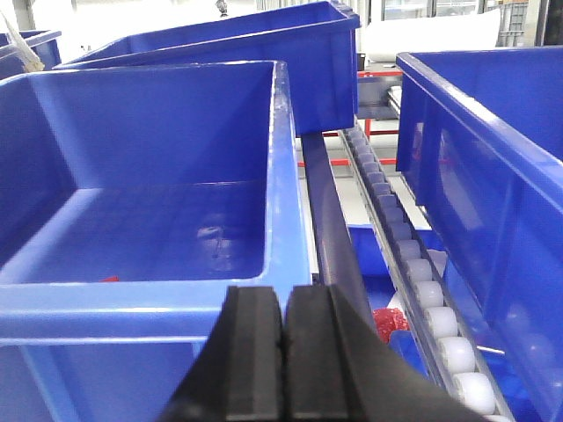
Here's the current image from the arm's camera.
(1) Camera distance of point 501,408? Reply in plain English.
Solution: Point 501,408 appears at a camera distance of 33cm.
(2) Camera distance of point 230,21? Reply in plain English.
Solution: Point 230,21 appears at a camera distance of 96cm.
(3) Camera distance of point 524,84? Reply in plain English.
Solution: Point 524,84 appears at a camera distance of 59cm.
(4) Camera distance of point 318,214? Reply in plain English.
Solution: Point 318,214 appears at a camera distance of 52cm.
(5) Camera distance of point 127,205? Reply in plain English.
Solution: Point 127,205 appears at a camera distance of 59cm.
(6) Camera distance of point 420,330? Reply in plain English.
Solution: Point 420,330 appears at a camera distance of 41cm.
